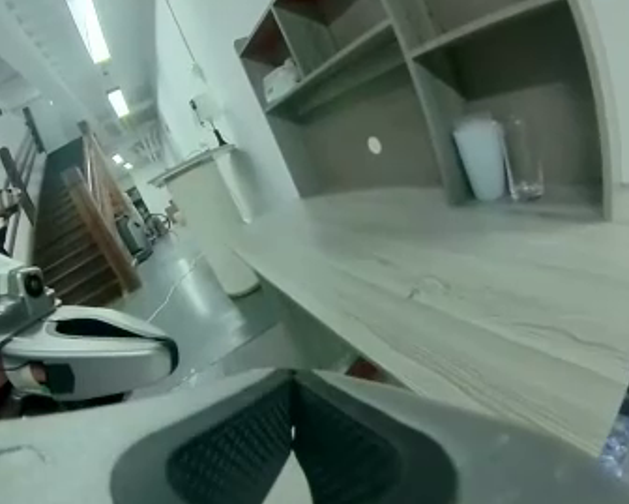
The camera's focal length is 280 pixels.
**By what amount is the spot at pixel (x=242, y=23) deeper than the spot at pixel (x=328, y=235)? (in metres) Leave out the unit.**
0.287

**If you measured straight from the spot at pixel (x=380, y=257) to the spot at pixel (x=309, y=122) with a ruler, what would you get? (in metres) Leave out the unit.**
0.675

**distance camera the spot at pixel (x=309, y=122)
(in metres) Leave out the unit.**
0.918

**So which is further, the spot at pixel (x=279, y=74) or the spot at pixel (x=497, y=216)?**
spot at pixel (x=279, y=74)

